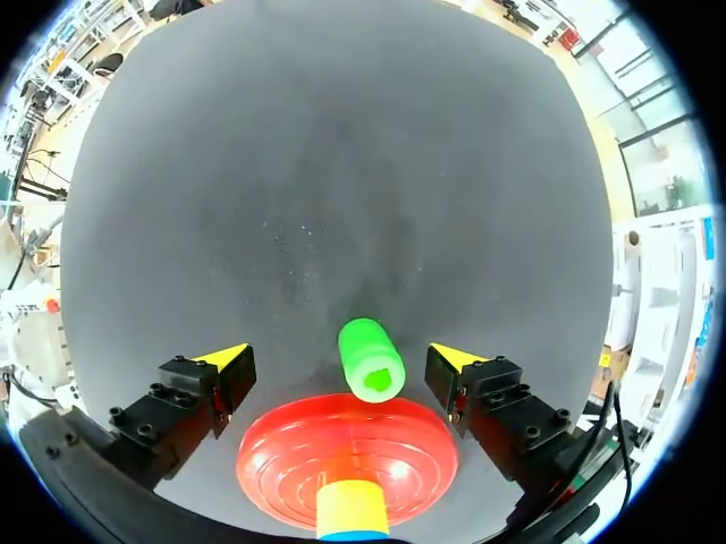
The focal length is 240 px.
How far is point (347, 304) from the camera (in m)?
0.14
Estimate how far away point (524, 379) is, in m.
0.14
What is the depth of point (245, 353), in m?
0.09
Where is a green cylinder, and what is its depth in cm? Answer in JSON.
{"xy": [374, 368], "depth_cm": 8.4}
